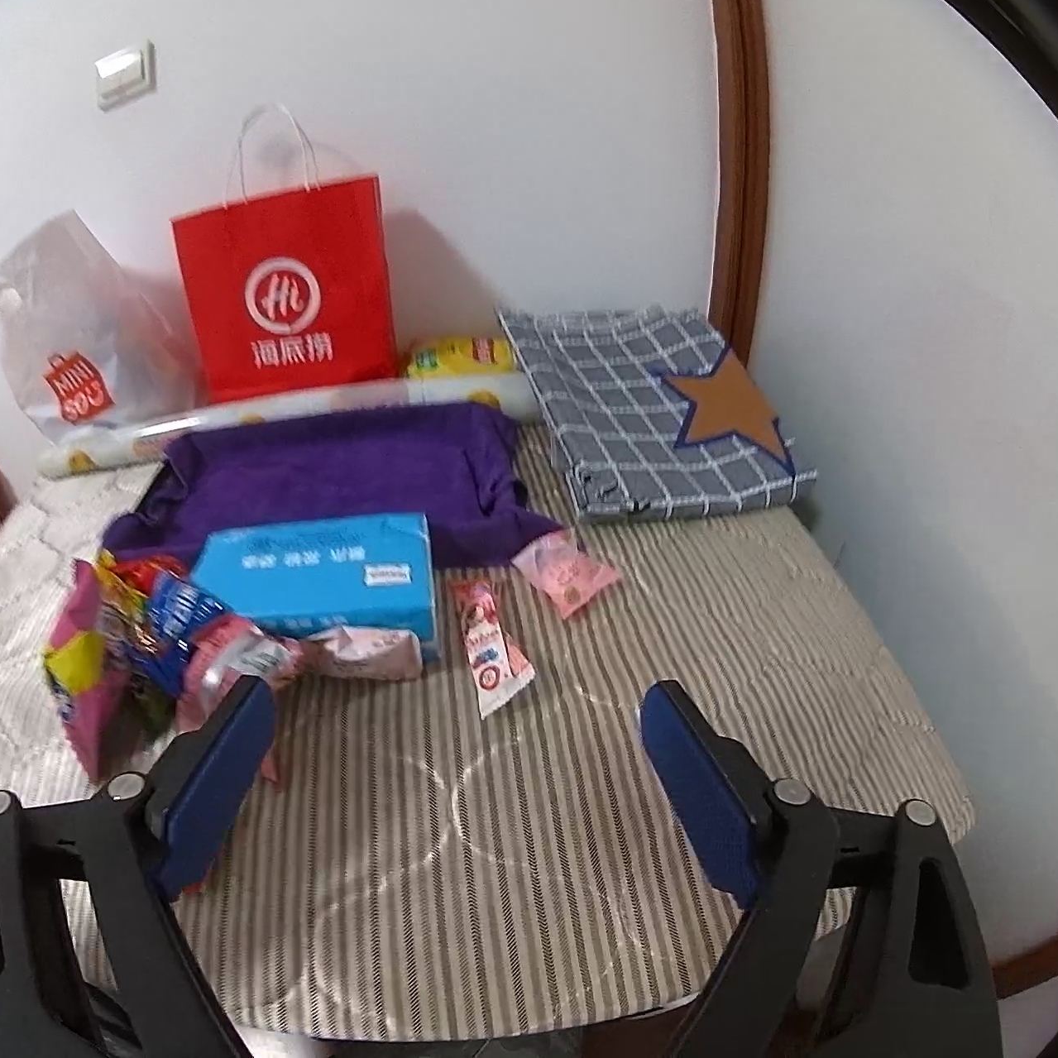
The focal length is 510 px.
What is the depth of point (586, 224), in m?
0.551
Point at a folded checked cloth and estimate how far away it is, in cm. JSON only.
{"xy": [646, 414], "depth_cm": 47.8}
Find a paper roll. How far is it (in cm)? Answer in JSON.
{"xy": [299, 409], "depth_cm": 50.7}
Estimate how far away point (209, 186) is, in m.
0.467
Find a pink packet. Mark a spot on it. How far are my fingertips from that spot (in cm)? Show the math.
Where the fingertips would meet: at (461, 687), depth: about 12.9 cm
Pink packet: at (567, 575), depth: about 33.8 cm
Ahead = object depth - fingertip depth = 33.8 - 12.9 = 20.9 cm
Right of the fingertips: about 7.3 cm
Down from the fingertips: about -1.7 cm
Total distance = sqrt(ahead^2 + right^2 + down^2) = sqrt(20.9^2 + 7.3^2 + (-1.7)^2) = 22.2 cm
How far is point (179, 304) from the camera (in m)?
0.562
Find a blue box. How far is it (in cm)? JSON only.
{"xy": [323, 579], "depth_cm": 28.9}
